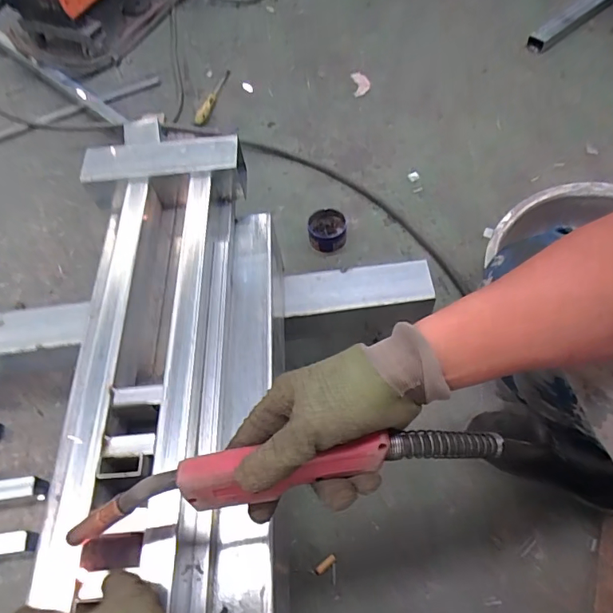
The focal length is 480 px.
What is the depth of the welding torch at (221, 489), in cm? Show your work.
Edges: (73, 528), (503, 438)
Real size ≈ 33.1 cm
Size in the image = √((503 − 73)² + (528 − 438)²) = 439 px
Distance from the camera = focal length × real size ÷ size in the image = 480 × 33.1 ÷ 439 = 36.2 cm
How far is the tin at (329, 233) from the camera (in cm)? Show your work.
Edges: (327, 208), (327, 253)
Real size ≈ 9.5 cm
Size in the image = 253 − 208 = 45 px
Distance from the camera = focal length × real size ÷ size in the image = 480 × 9.5 ÷ 45 = 101.3 cm
